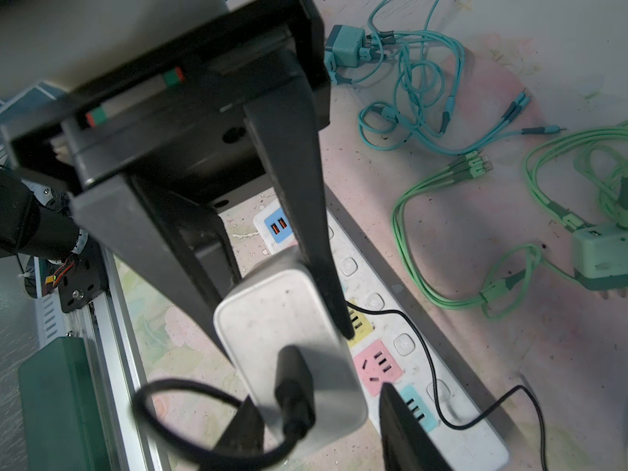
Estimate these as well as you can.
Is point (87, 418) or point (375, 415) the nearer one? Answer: point (375, 415)
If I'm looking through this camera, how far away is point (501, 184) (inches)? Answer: 11.1
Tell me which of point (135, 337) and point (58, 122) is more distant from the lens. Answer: point (135, 337)
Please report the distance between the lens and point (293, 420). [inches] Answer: 2.3
